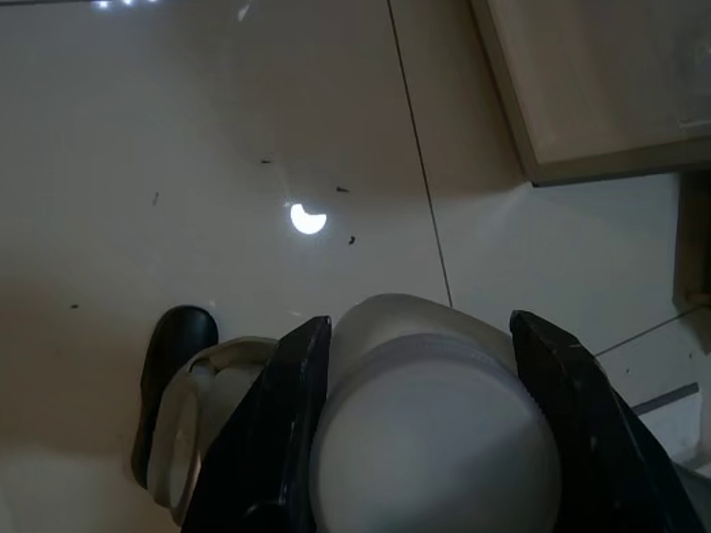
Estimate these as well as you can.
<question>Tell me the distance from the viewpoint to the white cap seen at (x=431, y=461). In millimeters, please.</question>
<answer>73</answer>
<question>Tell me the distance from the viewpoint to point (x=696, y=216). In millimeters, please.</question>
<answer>914</answer>
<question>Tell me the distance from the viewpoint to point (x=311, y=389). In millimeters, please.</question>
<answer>85</answer>
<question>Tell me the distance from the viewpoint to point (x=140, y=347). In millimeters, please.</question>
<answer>605</answer>
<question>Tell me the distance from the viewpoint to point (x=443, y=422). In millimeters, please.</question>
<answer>74</answer>
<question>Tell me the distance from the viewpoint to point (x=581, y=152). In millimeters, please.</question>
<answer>652</answer>
